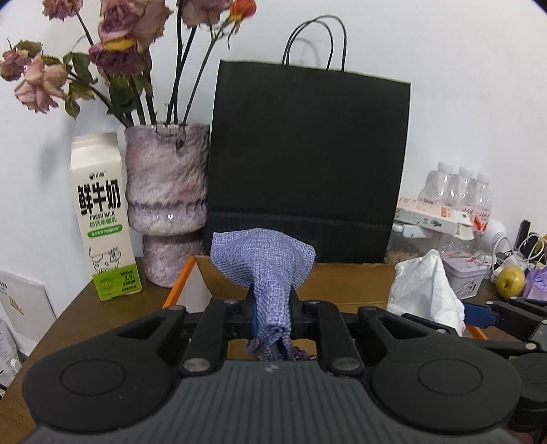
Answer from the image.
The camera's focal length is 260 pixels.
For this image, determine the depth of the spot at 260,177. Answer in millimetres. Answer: 313
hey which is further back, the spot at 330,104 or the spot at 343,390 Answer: spot at 330,104
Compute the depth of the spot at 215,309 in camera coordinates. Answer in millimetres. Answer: 93
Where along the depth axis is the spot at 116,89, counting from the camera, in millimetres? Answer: 252
